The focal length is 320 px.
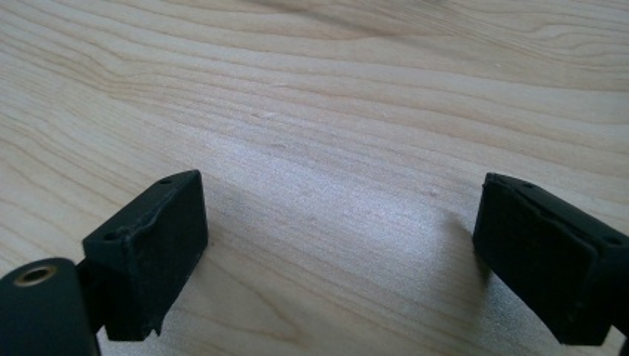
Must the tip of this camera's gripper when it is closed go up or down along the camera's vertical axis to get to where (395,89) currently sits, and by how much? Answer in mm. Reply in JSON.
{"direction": "up", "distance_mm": 41}

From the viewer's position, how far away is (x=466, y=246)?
9.9cm

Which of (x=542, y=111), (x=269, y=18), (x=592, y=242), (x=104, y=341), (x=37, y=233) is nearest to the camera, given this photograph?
(x=592, y=242)

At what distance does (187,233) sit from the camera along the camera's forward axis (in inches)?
3.13

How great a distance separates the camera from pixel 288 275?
9.6cm

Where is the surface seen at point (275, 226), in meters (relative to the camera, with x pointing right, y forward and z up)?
(-0.012, 0.103, -0.015)

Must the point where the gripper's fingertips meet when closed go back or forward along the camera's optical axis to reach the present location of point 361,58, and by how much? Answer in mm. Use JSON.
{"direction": "forward", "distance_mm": 22}

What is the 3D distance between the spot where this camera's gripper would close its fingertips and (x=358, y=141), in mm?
21

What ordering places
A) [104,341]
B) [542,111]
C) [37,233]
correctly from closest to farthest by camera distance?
[104,341] → [37,233] → [542,111]

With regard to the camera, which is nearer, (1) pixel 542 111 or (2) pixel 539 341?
(2) pixel 539 341

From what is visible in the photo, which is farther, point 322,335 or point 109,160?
point 109,160

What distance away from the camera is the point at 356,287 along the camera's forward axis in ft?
0.309

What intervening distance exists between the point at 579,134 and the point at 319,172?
0.097m

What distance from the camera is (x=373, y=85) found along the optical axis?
128mm

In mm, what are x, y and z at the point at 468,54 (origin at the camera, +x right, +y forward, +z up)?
(65, 136, 52)

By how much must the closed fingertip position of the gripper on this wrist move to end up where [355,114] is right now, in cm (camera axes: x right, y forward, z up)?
(0.7, 0.9, 3.0)

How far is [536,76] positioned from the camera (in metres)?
0.130

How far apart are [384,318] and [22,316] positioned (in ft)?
0.258

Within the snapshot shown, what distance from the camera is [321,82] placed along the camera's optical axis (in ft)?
0.422

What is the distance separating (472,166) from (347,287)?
2.37 inches

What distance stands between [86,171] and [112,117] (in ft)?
0.075

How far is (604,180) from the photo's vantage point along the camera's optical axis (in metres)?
0.110

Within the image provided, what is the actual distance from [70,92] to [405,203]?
0.135 meters

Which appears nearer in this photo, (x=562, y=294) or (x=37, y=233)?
(x=562, y=294)

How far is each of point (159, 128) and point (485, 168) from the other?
118mm

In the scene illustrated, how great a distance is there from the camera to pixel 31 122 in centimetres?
12.1

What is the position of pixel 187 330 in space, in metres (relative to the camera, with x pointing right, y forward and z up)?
(-0.035, 0.089, -0.042)
